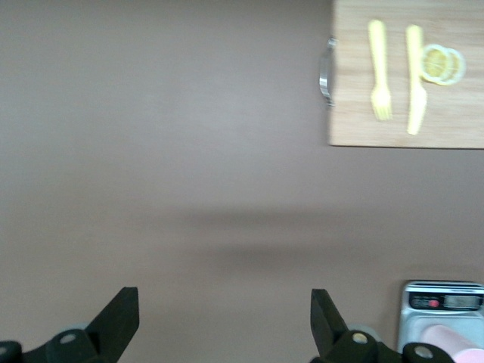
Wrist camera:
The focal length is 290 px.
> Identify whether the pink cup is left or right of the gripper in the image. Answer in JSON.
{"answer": "right"}
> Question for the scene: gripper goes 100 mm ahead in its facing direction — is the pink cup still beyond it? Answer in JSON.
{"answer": true}
